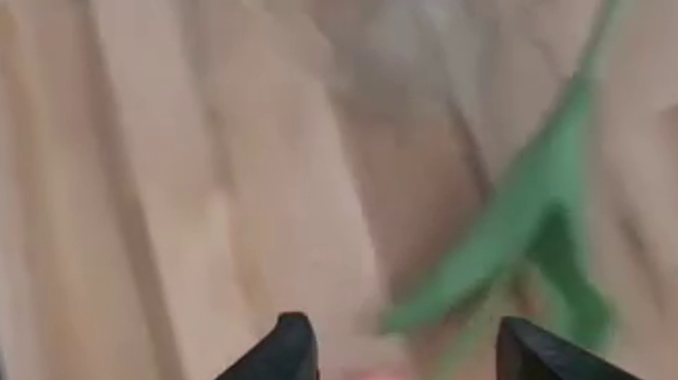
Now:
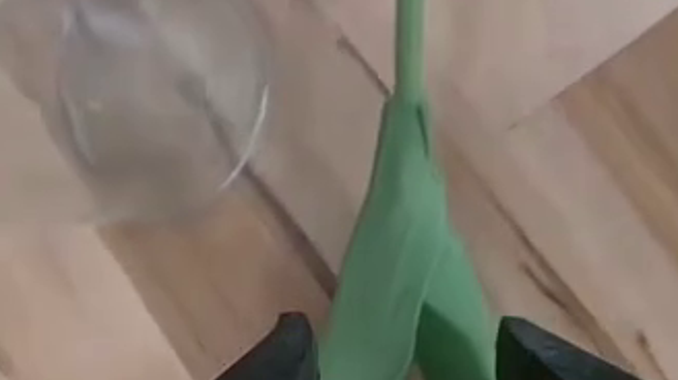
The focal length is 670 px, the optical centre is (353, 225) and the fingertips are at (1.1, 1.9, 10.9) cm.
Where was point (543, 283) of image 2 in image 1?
[631, 227]
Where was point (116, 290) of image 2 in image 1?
[329, 147]
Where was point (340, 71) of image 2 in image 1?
[532, 62]
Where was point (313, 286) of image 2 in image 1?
[473, 190]
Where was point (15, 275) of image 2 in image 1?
[261, 131]
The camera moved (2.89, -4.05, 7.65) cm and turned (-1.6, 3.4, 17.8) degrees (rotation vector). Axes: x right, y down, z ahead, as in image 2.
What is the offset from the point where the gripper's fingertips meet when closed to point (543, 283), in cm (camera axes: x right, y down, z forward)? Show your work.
In image 1: (631, 227)
Lens distortion: small
With the camera's turn undone = (631, 227) rotated by (1.6, -3.4, -17.8) degrees = (571, 131)
Disparity in y = 131 − 283 = -152 px
Pixels from centre = 131 − 225 = -94 px
Depth = (focal length × move down − pixels from centre × move ahead) ÷ disparity = (670 × (-4.05) − (-94) × 7.65) ÷ (-152) = (-2713.5 − (-719.1)) ÷ (-152) = -1994.4 ÷ (-152) = 13.1 cm
Right of the camera = (x − centre x) × depth ÷ focal length = (543 − 353) × 13.1 ÷ 670 = 3.7 cm
Down from the camera = (y − centre y) × depth ÷ focal length = (283 − 225) × 13.1 ÷ 670 = 1.1 cm
Offset = (right, down, depth) − fingertips = (3.7, 1.1, 13.1) − (1.1, 1.9, 10.9) = (2.6, -0.8, 2.2) cm
Is that point where the fingertips would close? no
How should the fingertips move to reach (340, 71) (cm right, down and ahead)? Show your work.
In image 1: (532, 62)
Lens distortion: small
With the camera's turn undone = (532, 62) rotated by (1.6, -3.4, -17.8) degrees = (431, 4)
Disparity in x = 431 − 340 = 91 px
Pixels from centre = 431 − 353 = 78 px
Depth = (focal length × move right − pixels from centre × move ahead) ÷ disparity = (670 × 2.89 − 78 × 7.65) ÷ 91 = (1936.3 − 596.7) ÷ 91 = 1339.6 ÷ 91 = 14.7 cm
Right of the camera = (x − centre x) × depth ÷ focal length = (340 − 353) × 14.7 ÷ 670 = -0.3 cm
Down from the camera = (y − centre y) × depth ÷ focal length = (71 − 225) × 14.7 ÷ 670 = -3.4 cm
Offset = (right, down, depth) − fingertips = (-0.3, -3.4, 14.7) − (1.1, 1.9, 10.9) = (-1.4, -5.3, 3.8) cm
Is that point where the fingertips would close? no
